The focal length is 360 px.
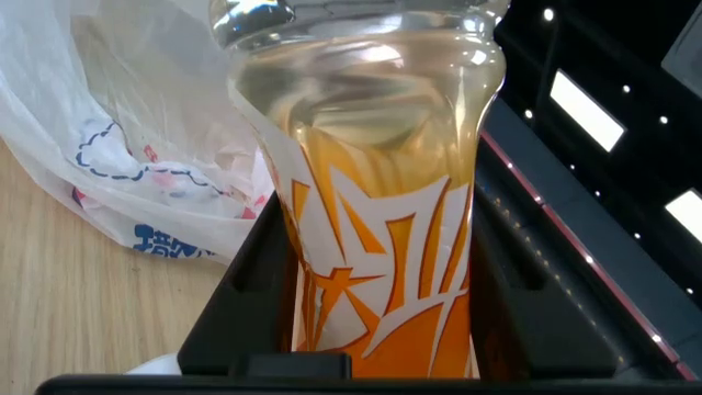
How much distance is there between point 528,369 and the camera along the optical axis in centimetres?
6.3

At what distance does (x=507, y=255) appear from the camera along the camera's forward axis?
3.47 inches

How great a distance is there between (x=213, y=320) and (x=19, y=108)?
0.578ft

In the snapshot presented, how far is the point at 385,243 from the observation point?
79 mm

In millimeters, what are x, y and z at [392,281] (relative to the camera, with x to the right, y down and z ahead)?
(10, 19, 81)

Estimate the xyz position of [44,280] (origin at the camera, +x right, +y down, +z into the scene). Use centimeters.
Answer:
(-14.0, 3.7, 16.3)

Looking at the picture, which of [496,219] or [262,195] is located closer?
[496,219]

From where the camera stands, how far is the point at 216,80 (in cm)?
38.6

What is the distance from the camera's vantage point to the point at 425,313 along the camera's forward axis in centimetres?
8.4

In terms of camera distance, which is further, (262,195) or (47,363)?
(262,195)

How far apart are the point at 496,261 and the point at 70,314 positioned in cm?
18.7

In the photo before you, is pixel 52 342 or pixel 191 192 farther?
pixel 191 192

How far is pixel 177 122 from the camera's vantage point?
36.7cm

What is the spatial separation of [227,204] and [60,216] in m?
0.09

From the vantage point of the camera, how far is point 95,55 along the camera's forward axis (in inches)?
11.71

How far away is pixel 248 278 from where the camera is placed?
0.08m

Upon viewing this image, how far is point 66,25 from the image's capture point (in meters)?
0.23

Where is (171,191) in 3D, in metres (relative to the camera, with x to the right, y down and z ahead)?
(-0.102, -0.004, 0.204)

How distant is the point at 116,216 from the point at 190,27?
0.24 m

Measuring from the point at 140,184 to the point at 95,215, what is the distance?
1.18 inches

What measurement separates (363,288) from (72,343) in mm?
155

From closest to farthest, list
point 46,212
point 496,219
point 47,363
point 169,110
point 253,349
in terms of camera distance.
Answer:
point 253,349
point 496,219
point 47,363
point 46,212
point 169,110

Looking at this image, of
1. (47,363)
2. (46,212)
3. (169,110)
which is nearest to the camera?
(47,363)
